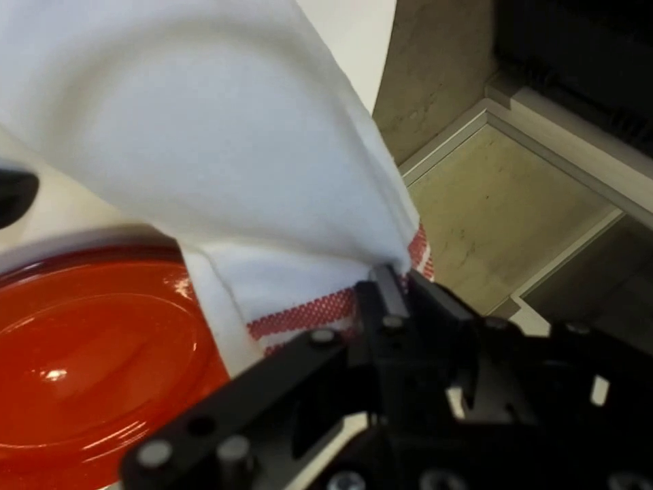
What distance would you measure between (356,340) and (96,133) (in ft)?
0.373

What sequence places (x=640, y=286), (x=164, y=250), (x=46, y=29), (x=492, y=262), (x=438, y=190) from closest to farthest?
1. (x=46, y=29)
2. (x=164, y=250)
3. (x=438, y=190)
4. (x=492, y=262)
5. (x=640, y=286)

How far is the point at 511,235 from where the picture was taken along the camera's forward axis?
2415mm

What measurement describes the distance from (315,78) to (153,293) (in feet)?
0.606

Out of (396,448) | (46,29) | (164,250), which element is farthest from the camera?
(164,250)

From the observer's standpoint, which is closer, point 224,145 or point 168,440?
point 168,440

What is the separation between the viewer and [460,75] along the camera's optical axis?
1529 millimetres

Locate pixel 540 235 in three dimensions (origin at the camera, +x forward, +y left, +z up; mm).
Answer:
(2523, -1059, 49)

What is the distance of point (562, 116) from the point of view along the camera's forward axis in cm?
158.6

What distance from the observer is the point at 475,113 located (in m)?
1.675

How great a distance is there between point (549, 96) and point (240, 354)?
166.3 centimetres

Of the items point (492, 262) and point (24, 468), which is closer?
point (24, 468)

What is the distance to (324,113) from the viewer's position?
171 millimetres

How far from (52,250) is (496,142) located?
179.4cm

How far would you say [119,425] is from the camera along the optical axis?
336 millimetres

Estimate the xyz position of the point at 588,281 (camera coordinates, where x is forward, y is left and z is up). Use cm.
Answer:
(313.2, -160.1, -22.4)

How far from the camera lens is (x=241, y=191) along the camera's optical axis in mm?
171

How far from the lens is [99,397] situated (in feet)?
1.079

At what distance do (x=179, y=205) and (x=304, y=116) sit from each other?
5.4 cm

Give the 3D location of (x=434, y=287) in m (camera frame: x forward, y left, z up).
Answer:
(0.156, -0.033, -0.013)

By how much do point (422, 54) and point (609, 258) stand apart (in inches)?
90.44

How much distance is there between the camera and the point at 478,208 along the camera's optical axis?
6.886 feet

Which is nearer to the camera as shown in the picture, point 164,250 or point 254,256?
point 254,256
